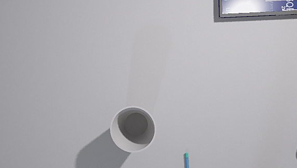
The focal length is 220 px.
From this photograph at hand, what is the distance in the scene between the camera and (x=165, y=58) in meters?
0.519

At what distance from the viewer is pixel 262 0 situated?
19.95 inches

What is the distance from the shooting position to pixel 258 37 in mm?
524

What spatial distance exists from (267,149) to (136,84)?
31.1cm

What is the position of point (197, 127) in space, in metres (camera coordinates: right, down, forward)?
(0.105, 0.096, 0.503)

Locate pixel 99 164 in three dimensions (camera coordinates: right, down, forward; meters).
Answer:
(-0.114, 0.186, 0.493)

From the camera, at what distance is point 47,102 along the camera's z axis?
507 millimetres

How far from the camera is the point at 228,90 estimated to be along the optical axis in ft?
1.679

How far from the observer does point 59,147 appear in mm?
497

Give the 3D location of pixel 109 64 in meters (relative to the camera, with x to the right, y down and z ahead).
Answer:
(-0.092, -0.045, 0.517)

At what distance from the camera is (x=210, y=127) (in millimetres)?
503

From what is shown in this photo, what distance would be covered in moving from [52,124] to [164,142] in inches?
10.46

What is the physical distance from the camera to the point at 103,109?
50.6cm

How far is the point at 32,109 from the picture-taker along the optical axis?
505mm
